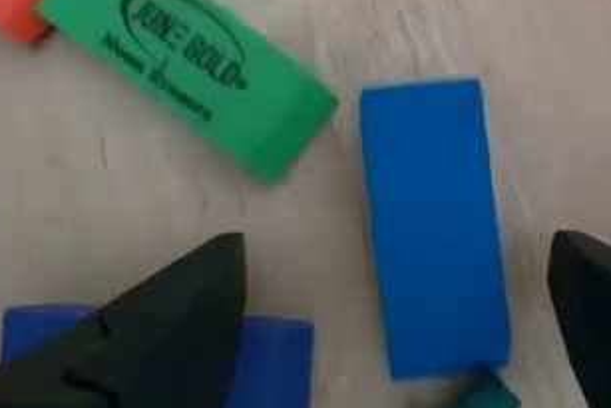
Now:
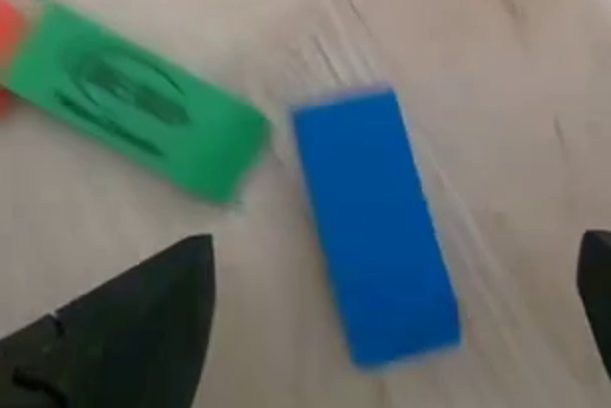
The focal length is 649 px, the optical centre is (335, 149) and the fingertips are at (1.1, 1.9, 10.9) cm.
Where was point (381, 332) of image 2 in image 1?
[422, 346]
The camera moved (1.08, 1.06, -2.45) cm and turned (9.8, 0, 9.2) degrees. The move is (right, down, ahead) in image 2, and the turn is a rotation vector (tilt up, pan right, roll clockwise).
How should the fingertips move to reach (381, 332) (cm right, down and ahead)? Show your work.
In image 1: (422, 346)
Lens distortion: small
Without the rotation = (422, 346) rotated by (-9.8, 0, -9.2) degrees = (470, 456)
Parallax in y = 456 − 332 = 124 px
Pixels from centre = 456 − 149 = 307 px
Depth = (focal length × move down − pixels from centre × move ahead) ÷ parallax = (649 × 1.06 − 307 × (-2.45)) ÷ 124 = (687.94 − (-752.15)) ÷ 124 = 1440.09 ÷ 124 = 11.6 cm
Right of the camera = (x − centre x) × depth ÷ focal length = (381 − 335) × 11.6 ÷ 649 = 0.8 cm
Down from the camera = (y − centre y) × depth ÷ focal length = (332 − 149) × 11.6 ÷ 649 = 3.3 cm
Offset = (right, down, depth) − fingertips = (0.8, 3.3, 11.6) − (1.1, 1.9, 10.9) = (-0.3, 1.4, 0.7) cm
Between the fingers? maybe
